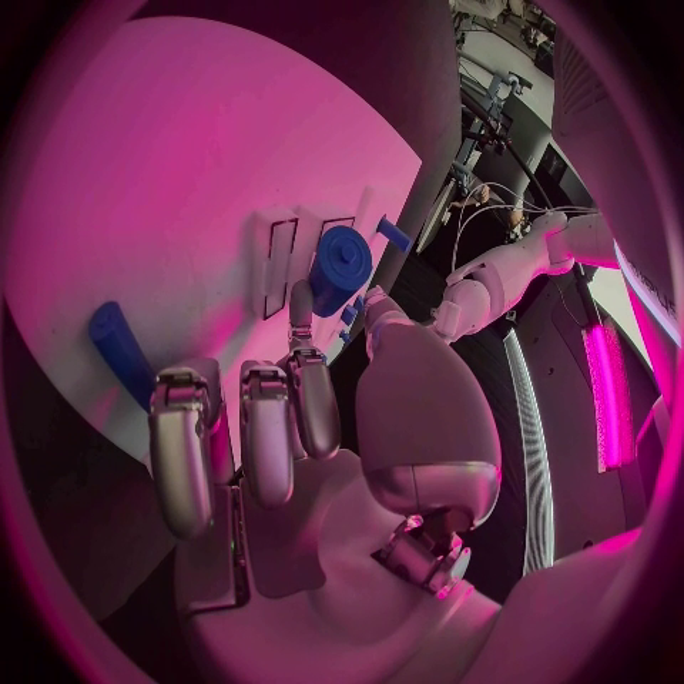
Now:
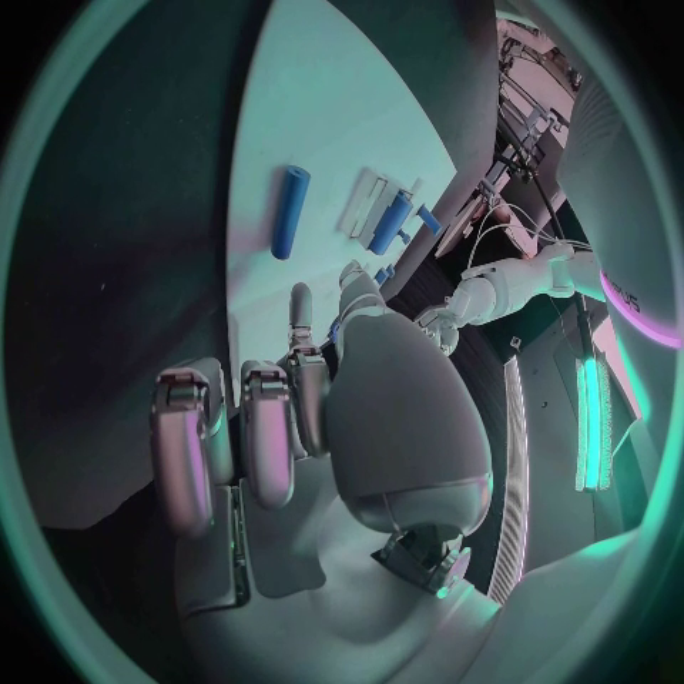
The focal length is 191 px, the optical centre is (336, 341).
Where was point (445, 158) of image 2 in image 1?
[405, 151]
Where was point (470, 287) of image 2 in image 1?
[459, 294]
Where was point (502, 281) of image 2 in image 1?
[494, 277]
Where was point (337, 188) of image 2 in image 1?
[213, 275]
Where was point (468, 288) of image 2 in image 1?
[456, 297]
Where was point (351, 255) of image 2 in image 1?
hidden
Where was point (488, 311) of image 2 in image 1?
[483, 317]
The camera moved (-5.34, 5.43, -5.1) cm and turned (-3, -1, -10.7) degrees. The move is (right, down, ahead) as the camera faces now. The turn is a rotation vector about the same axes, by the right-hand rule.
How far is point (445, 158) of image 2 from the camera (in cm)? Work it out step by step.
Same point in image 1: (405, 151)
Lens distortion: too large to triangulate
Estimated depth ≈ 20.3 cm
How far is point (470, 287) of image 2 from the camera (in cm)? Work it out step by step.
Same point in image 1: (459, 294)
Lens distortion: too large to triangulate
Estimated depth ≈ 35.2 cm
